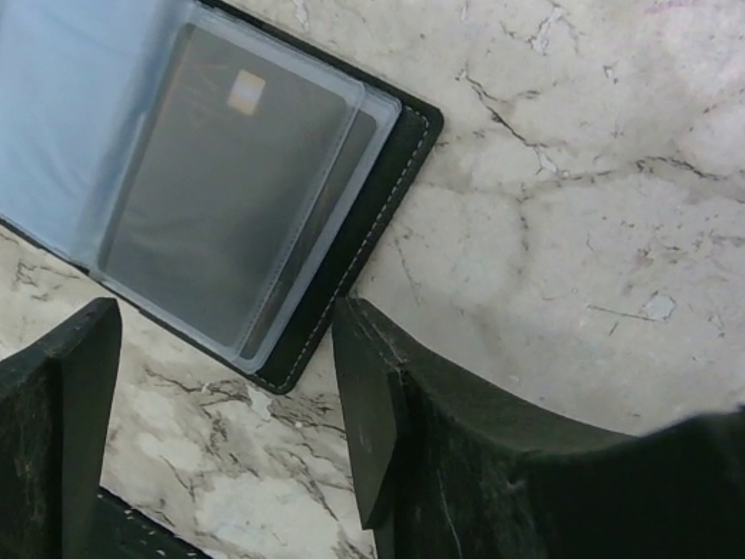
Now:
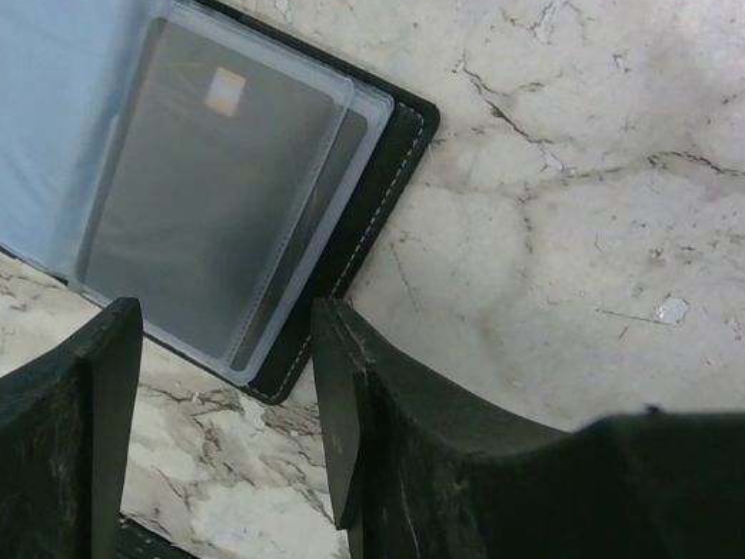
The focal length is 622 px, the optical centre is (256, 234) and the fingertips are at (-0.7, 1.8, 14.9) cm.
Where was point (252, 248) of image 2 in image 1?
[265, 240]
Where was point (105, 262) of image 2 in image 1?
[126, 251]
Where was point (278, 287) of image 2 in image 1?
[288, 278]
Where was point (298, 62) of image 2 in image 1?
[314, 66]
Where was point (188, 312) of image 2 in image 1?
[202, 301]
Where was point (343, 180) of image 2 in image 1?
[353, 178]
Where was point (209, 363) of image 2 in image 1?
[221, 352]
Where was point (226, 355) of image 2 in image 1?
[237, 343]
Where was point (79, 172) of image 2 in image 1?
[106, 166]
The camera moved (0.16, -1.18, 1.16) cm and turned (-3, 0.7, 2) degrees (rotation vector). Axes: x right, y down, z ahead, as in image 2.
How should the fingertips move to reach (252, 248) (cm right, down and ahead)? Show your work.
In image 1: (265, 240)
Lens distortion: small
With the camera's turn undone = (265, 240) rotated by (3, -0.7, -2) degrees = (257, 207)
Disparity in y = 207 - 248 = -41 px
Pixels from centre = 207 - 234 = -27 px
Depth = (focal length * move down - pixels from centre * move ahead) / disparity = (622 * (-1.18) - (-27) * 1.16) / (-41) = (-733.96 - (-31.32)) / (-41) = -702.64 / (-41) = 17.1 cm
Right of the camera = (x - centre x) * depth / focal length = (252 - 256) * 17.1 / 622 = -0.1 cm
Down from the camera = (y - centre y) * depth / focal length = (248 - 234) * 17.1 / 622 = 0.4 cm
Offset = (right, down, depth) - fingertips = (-0.1, 0.4, 17.1) - (-0.7, 1.8, 14.9) = (0.6, -1.4, 2.2) cm
Between the fingers? no
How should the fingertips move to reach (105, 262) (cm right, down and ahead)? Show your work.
In image 1: (126, 251)
Lens distortion: small
With the camera's turn undone = (126, 251) rotated by (3, -0.7, -2) degrees = (118, 223)
Disparity in y = 223 - 262 = -39 px
Pixels from centre = 223 - 234 = -11 px
Depth = (focal length * move down - pixels from centre * move ahead) / disparity = (622 * (-1.18) - (-11) * 1.16) / (-39) = (-733.96 - (-12.76)) / (-39) = -721.2 / (-39) = 18.5 cm
Right of the camera = (x - centre x) * depth / focal length = (105 - 256) * 18.5 / 622 = -4.5 cm
Down from the camera = (y - centre y) * depth / focal length = (262 - 234) * 18.5 / 622 = 0.8 cm
Offset = (right, down, depth) - fingertips = (-4.5, 0.8, 18.5) - (-0.7, 1.8, 14.9) = (-3.8, -1.0, 3.6) cm
Between the fingers? no
